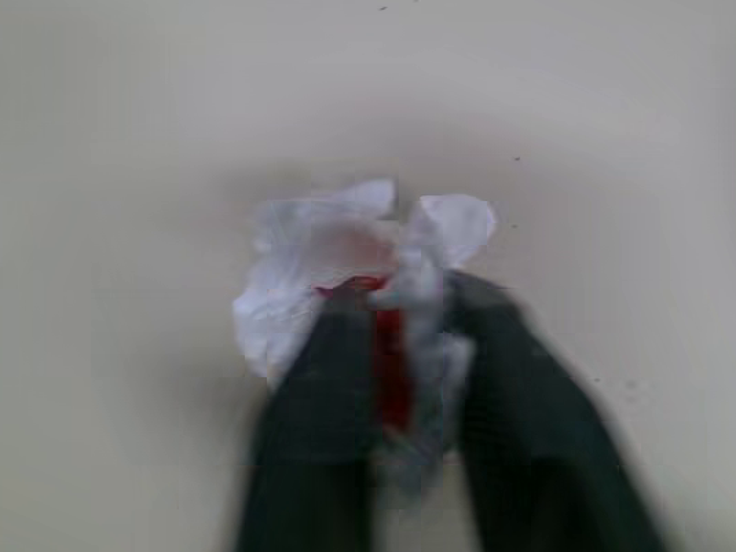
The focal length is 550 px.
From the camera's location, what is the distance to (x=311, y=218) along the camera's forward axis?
0.108 meters

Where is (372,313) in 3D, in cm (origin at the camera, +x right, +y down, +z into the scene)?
(0.1, 0.5, 7.5)

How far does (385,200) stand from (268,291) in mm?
29

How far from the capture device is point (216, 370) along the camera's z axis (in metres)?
0.103

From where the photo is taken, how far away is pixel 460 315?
77 millimetres

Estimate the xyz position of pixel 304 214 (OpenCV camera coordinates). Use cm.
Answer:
(-1.3, -1.2, 10.9)

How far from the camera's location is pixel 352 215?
0.107 m

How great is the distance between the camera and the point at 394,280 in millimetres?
88

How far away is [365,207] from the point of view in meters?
0.108

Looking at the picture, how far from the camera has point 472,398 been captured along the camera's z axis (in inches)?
2.80

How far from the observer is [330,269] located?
0.346 feet

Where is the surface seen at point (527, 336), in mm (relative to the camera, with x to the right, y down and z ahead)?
(21, 8, 71)

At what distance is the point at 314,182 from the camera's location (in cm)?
12.6
